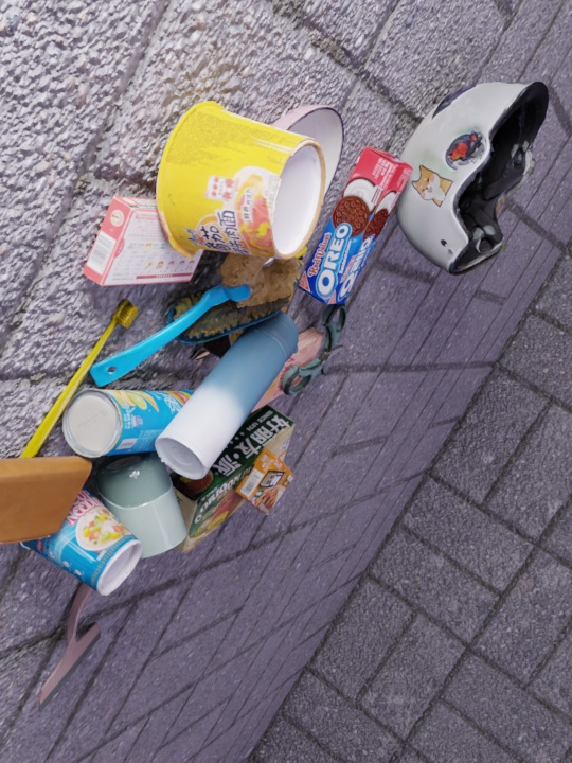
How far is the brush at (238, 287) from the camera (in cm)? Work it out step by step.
Opposite edges: (91, 366), (296, 282)
Physical span across the view ≈ 22.6 cm
Span in pixels = √((296 − 91)² + (366 − 282)²) = 222 px
Focal length ≈ 970 px
Depth = focal length × physical span / span in pixels = 970 × 22.6 / 222 = 98.7 cm
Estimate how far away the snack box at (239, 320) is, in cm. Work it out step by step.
Opposite edges: (176, 306), (291, 300)
Physical span across the view ≈ 13.9 cm
Span in pixels = √((291 − 176)² + (306 − 300)²) = 115 px
Depth = focal length × physical span / span in pixels = 970 × 13.9 / 115 = 117.2 cm
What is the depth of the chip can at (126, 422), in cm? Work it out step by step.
Opposite edges: (64, 438), (191, 392)
Physical span across the view ≈ 14.7 cm
Span in pixels = √((191 − 64)² + (438 − 392)²) = 135 px
Depth = focal length × physical span / span in pixels = 970 × 14.7 / 135 = 105.6 cm
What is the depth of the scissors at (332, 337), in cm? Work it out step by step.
Opposite edges: (346, 304), (290, 395)
Physical span across the view ≈ 15.5 cm
Span in pixels = √((346 − 290)² + (395 − 304)²) = 107 px
Depth = focal length × physical span / span in pixels = 970 × 15.5 / 107 = 140.5 cm
